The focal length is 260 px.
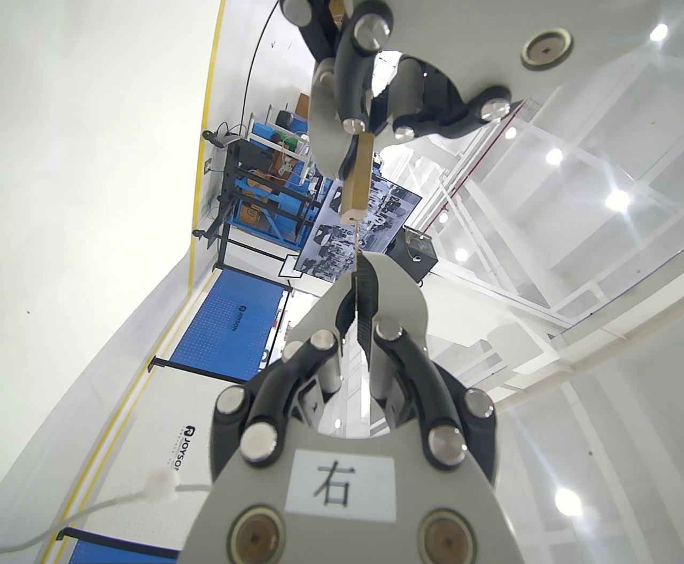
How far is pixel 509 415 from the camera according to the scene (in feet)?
14.172

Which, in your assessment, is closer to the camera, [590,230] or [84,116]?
[84,116]

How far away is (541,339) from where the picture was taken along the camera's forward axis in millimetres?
3248

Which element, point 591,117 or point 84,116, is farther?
point 591,117

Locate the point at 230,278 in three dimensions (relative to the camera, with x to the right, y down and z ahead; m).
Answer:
(-1.574, 0.088, 3.467)

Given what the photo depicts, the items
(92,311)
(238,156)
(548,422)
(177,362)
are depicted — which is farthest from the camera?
(548,422)

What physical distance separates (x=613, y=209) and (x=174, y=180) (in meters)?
4.425

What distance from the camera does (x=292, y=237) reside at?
290.8 cm

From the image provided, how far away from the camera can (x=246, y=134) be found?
2.625 m

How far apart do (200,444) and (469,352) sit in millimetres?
4484

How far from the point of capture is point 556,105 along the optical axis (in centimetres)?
340.5

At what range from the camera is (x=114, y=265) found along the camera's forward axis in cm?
32.3

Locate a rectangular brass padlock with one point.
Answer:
(357, 182)

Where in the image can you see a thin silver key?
(357,243)

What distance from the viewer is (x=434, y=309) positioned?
137.14 inches

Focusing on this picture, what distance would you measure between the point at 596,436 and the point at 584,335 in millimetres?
1328

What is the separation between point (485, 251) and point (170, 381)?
466.0 cm

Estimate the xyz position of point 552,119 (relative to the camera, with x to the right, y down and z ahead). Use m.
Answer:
(2.976, -2.191, 3.467)

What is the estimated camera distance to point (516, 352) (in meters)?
3.408
